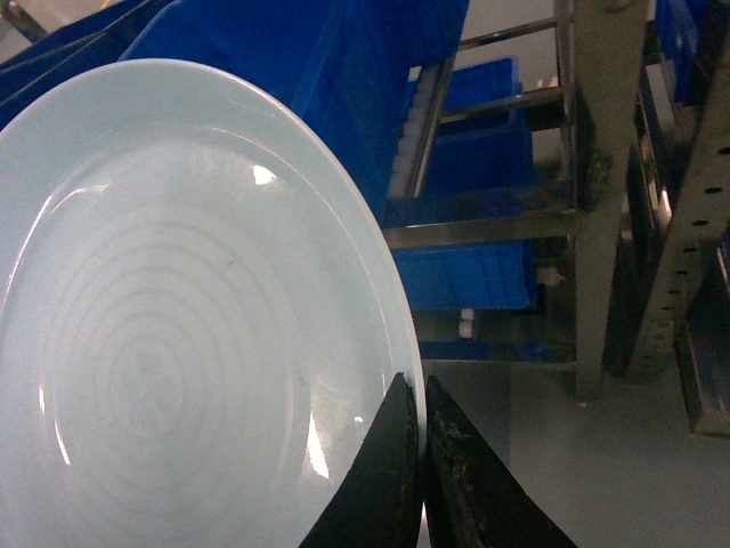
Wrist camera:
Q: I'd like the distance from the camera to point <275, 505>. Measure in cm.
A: about 11.3 cm
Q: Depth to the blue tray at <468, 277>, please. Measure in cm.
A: about 80.8 cm
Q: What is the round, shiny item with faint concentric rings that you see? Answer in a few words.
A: A white plate or dish
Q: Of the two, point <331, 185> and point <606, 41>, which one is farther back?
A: point <606, 41>
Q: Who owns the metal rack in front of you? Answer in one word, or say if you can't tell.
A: Unknown
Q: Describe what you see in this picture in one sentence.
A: A dark gripper is at the edge of a round white dish, with a metal frame and blue plastic containers in the background above a grey floor.
